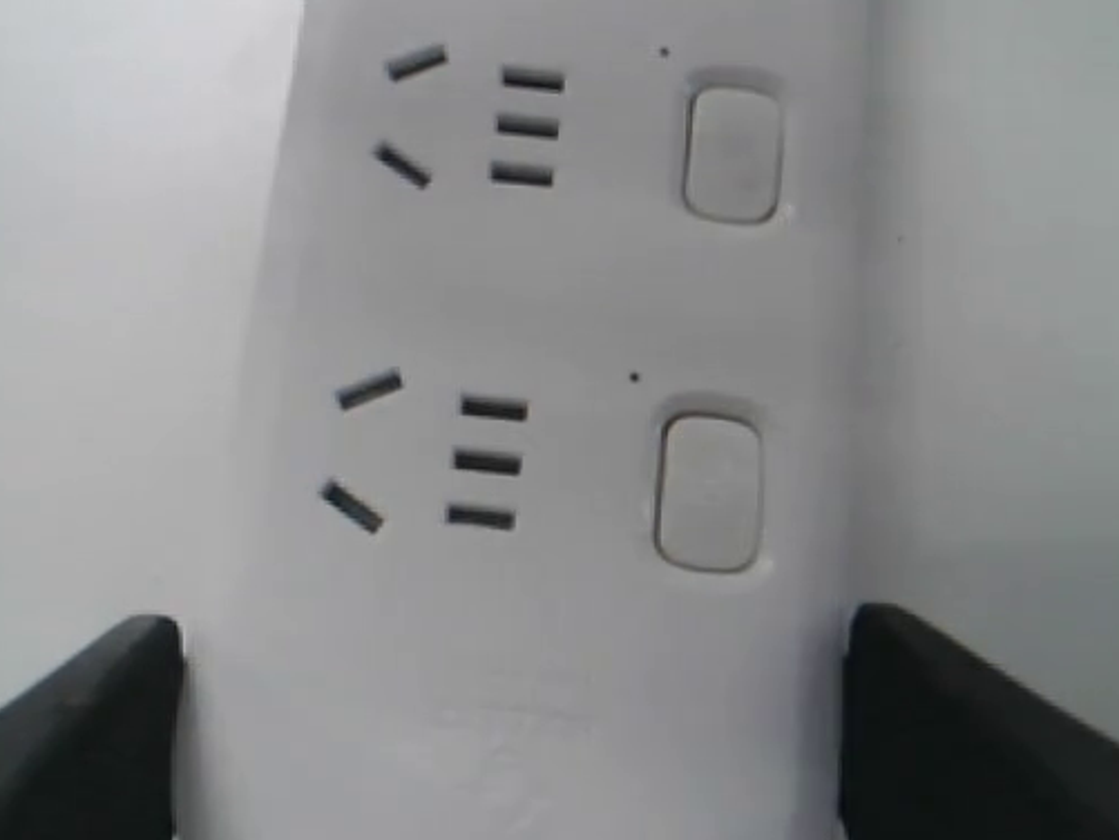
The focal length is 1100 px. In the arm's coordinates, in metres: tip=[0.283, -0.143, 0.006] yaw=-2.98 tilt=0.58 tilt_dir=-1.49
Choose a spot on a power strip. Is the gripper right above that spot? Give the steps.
Power strip: pixel (530, 716)
Where the gripper would land: (516, 735)
Gap right in the image: about 0.000 m
Gap up in the image: about 0.002 m
Image right, in the arm's axes = (cos(yaw), sin(yaw)) = (cos(-2.98), sin(-2.98)) = (-0.987, -0.161)
Image up, in the arm's axes = (-sin(yaw), cos(yaw)) = (0.161, -0.987)
Move = gap right * image right + gap up * image up = 0.000 * (-0.987, -0.161) + 0.002 * (0.161, -0.987) = (0.000, -0.002) m
Target = tip + move = (0.283, -0.143) + (0.000, -0.002) = (0.283, -0.145) m
Length of the move = sqrt(0.000^2 + (-0.002)^2) = 0.002 m
Lined up (within 0.02 m)? 0.002 < 0.02, so yes
